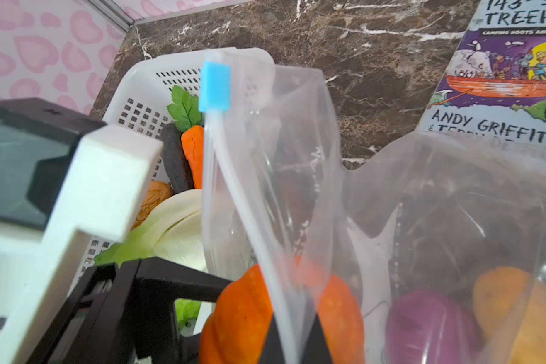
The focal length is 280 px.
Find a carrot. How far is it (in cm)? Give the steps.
Position in the image: (194, 135)
Edge pixels: (192, 126), (192, 180)
Apparent span = 180 - 126 = 54 px
True span ≈ 7.3 cm
Distance from the camera = focal length * true span / apparent span = 280 * 7.3 / 54 = 37.9 cm
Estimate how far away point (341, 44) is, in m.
0.41
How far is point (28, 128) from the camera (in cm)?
7.2
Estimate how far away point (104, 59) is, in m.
0.70
